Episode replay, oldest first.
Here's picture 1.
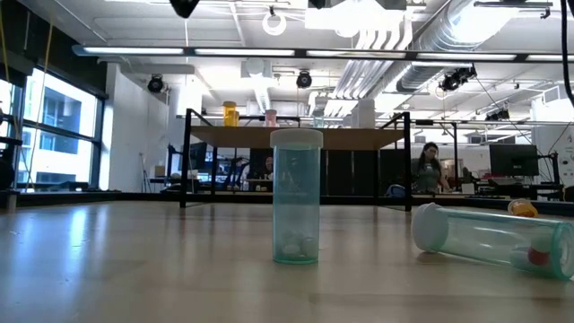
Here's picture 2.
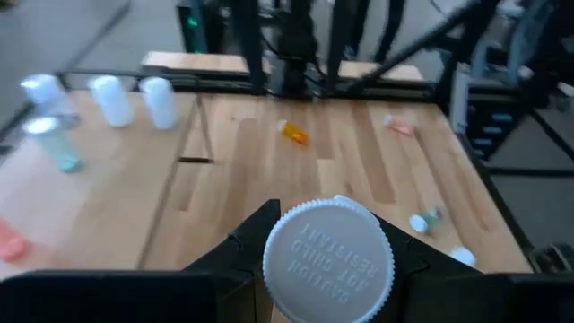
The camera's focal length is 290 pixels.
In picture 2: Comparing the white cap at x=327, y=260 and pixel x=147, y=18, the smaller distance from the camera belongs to the white cap at x=327, y=260.
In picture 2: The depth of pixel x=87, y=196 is 313mm.
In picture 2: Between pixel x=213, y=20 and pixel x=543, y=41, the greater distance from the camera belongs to pixel x=213, y=20.
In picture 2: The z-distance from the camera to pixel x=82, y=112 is 403mm.
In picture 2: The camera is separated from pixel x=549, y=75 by 678mm.
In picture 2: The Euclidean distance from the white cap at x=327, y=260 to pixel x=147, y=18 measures 3493mm.
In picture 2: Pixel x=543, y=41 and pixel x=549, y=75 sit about 84mm from each other.
